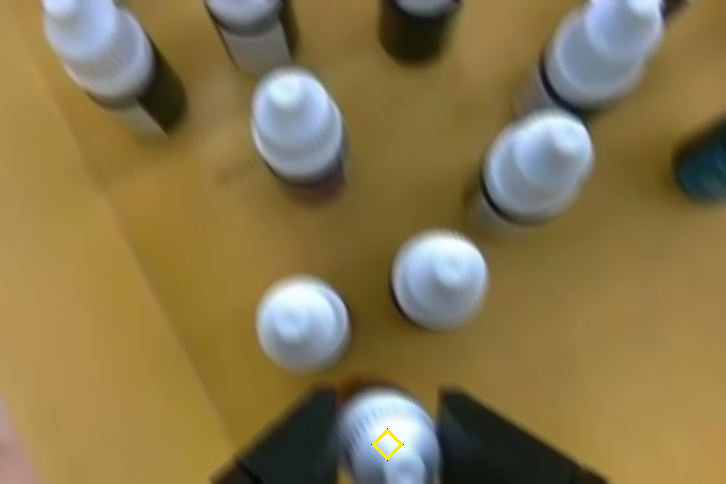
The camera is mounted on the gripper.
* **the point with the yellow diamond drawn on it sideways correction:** left: 3 millimetres
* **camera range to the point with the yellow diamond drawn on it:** 97 millimetres
